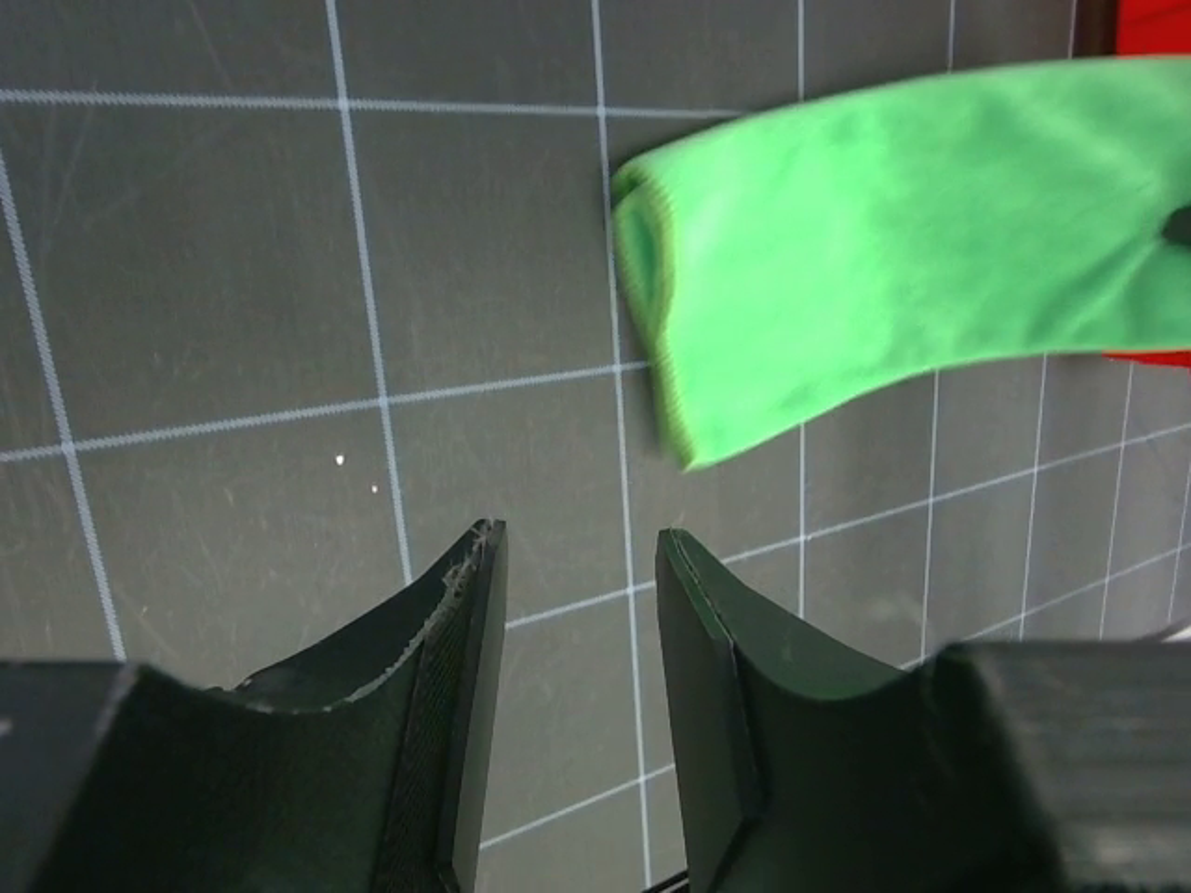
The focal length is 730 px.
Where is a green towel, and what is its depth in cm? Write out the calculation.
Position in the image: (821, 252)
Edge pixels: (886, 87), (954, 366)
Apparent size = √((954 − 886)² + (366 − 87)²) = 287 px
Actual size ≈ 14.6 cm
Distance = focal length × actual size / apparent size = 730 × 14.6 / 287 = 37.1 cm
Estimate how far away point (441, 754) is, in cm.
8.4
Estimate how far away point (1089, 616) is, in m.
0.56
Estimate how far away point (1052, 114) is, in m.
0.34
